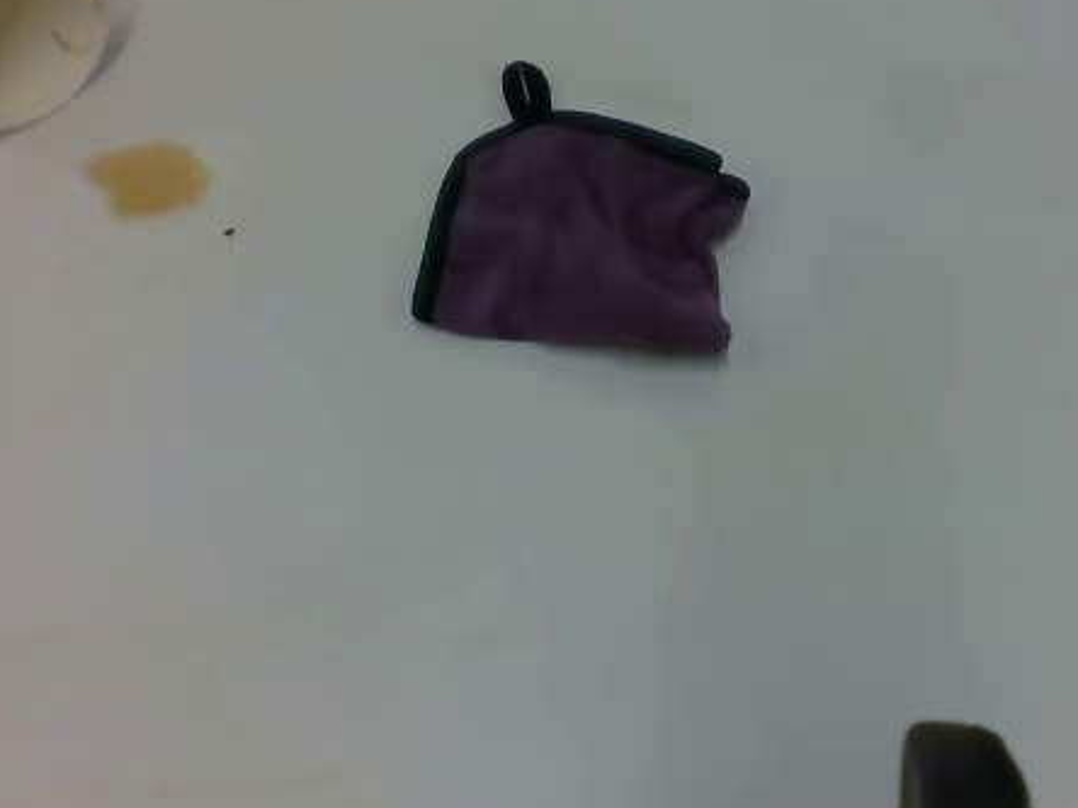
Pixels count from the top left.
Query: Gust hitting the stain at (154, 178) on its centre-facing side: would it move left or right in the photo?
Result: Left.
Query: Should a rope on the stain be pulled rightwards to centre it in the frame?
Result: Yes.
